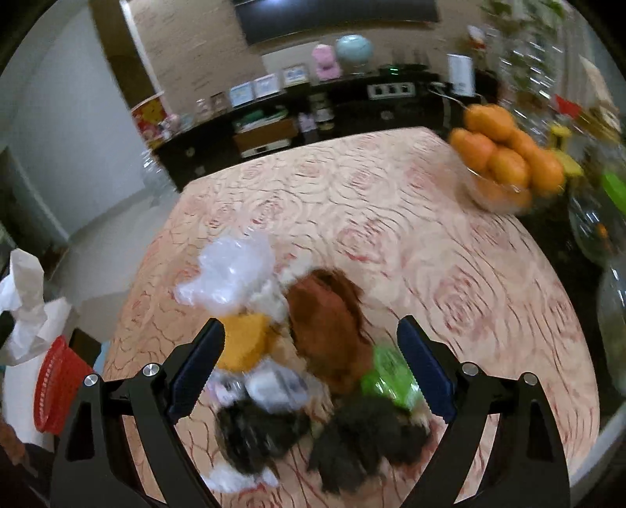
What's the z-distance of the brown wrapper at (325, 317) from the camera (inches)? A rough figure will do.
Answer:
7 inches.
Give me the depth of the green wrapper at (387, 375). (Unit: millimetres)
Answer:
Estimated at 171 millimetres.
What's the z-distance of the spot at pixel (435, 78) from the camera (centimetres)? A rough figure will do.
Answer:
The spot at pixel (435, 78) sits about 87 centimetres away.
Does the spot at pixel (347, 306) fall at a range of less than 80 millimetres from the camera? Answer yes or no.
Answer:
no
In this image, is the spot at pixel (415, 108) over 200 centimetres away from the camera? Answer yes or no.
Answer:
no
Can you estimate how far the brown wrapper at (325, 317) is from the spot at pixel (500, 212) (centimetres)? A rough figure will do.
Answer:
I'd say 28 centimetres.
